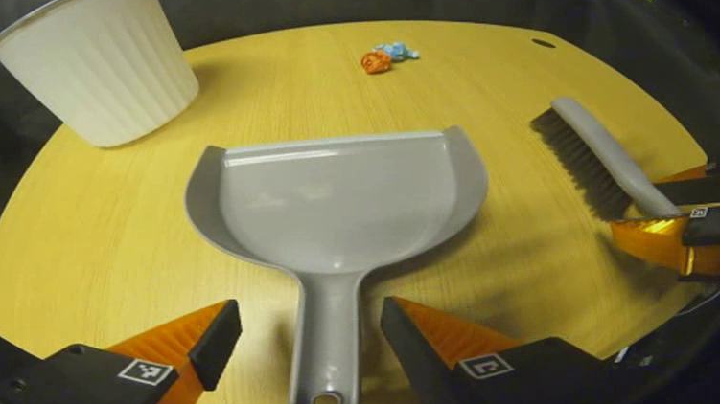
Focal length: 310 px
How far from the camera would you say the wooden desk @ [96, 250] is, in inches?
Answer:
8.0 in or so.
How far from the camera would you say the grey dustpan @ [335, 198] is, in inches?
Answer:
9.2 in or so.
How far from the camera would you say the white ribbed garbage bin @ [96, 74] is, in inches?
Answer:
7.8 in or so.
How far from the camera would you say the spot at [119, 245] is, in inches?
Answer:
8.2 in or so.
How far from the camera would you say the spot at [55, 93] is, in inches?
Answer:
7.2 in or so.
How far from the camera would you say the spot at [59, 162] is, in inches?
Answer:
11.6 in or so.
